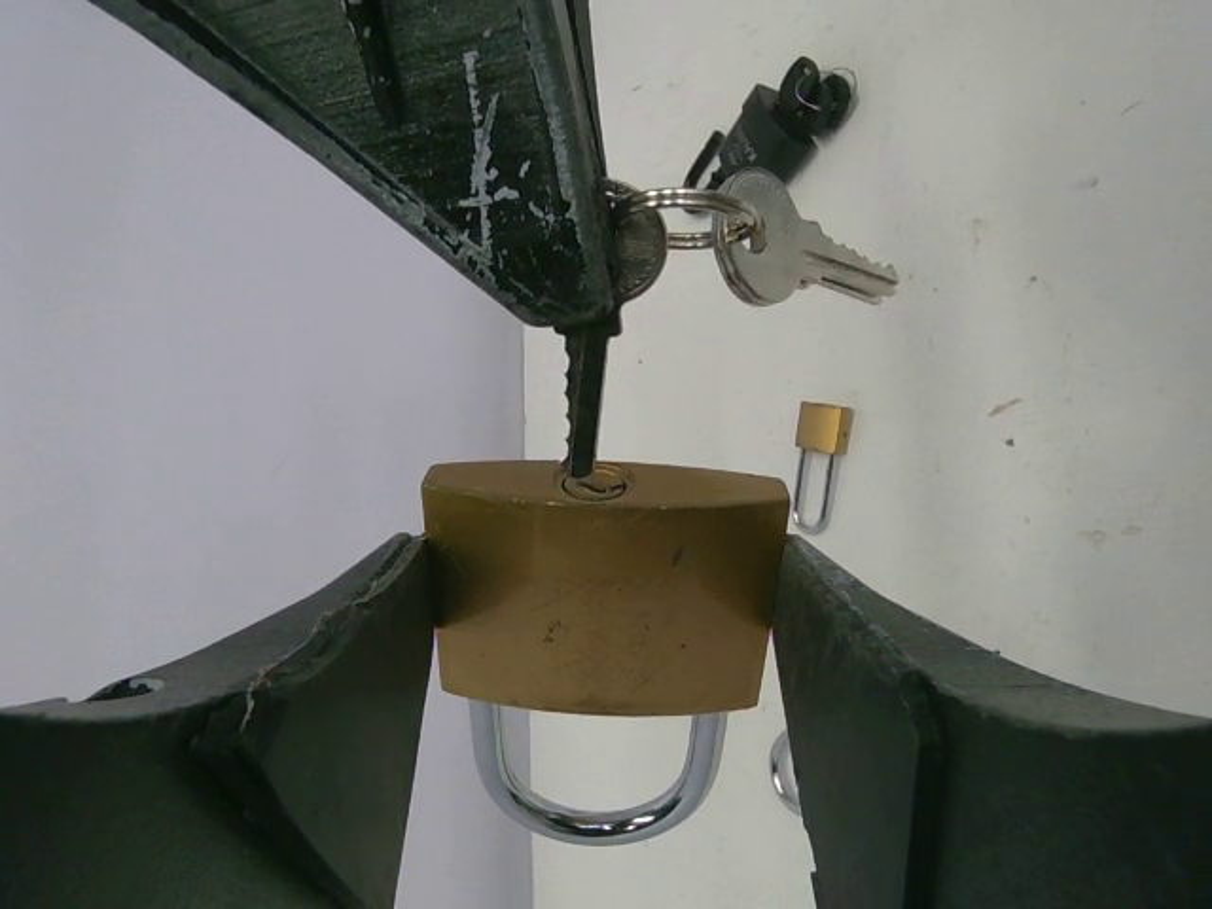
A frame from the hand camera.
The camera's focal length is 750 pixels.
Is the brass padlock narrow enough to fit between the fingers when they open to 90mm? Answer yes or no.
yes
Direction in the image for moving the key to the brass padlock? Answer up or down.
down
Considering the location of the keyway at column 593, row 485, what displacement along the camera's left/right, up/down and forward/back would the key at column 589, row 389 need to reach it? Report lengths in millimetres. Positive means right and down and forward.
[+0, +15, +21]
